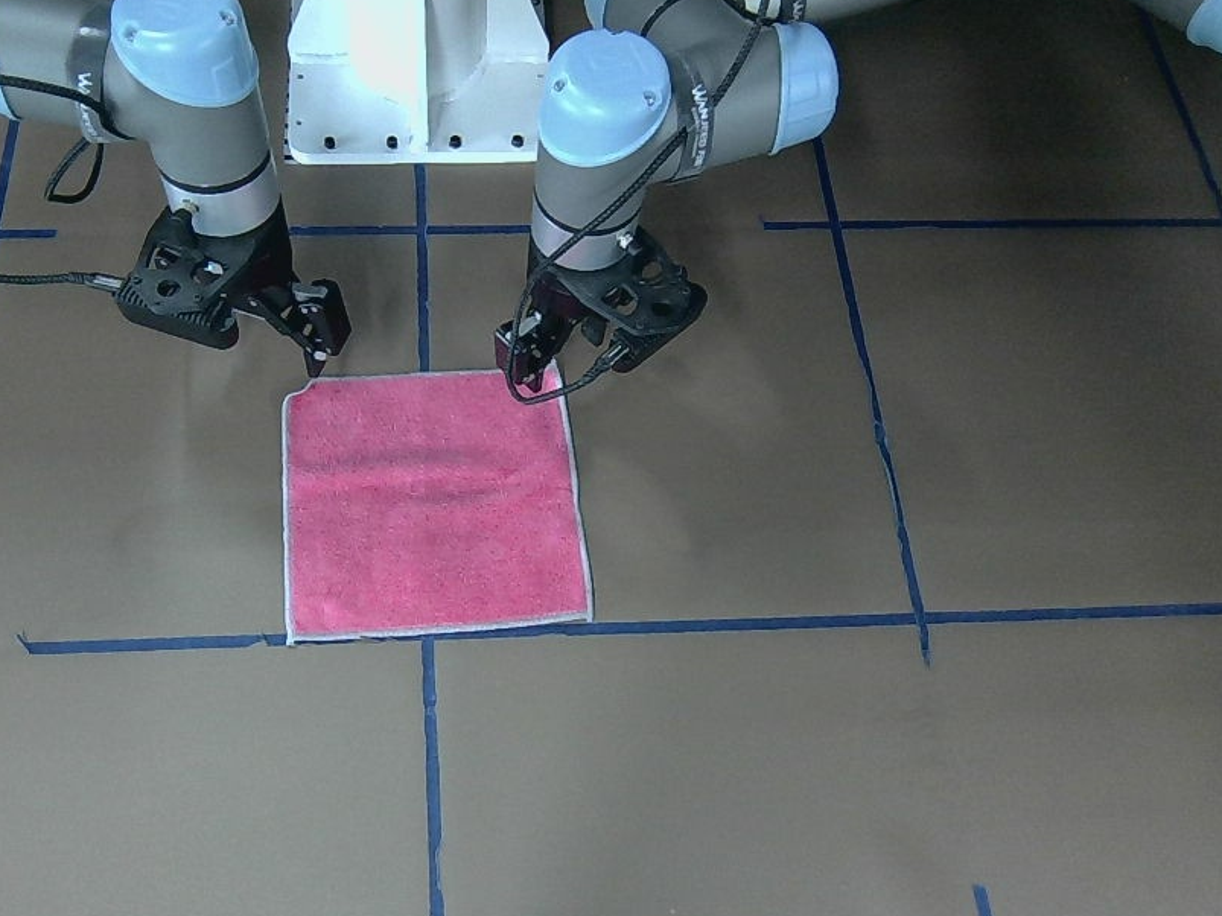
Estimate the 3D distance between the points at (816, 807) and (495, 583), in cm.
29.8
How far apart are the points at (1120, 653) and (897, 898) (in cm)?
28.5
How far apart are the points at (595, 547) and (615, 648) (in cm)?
8.8
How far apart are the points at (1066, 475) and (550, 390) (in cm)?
45.7
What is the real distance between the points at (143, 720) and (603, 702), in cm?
35.2
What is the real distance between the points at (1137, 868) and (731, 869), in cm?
30.5
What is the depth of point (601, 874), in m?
0.761
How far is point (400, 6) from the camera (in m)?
0.946
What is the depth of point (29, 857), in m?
0.754
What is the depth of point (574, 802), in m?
0.787
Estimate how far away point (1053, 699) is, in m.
0.836
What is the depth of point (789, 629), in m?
0.846
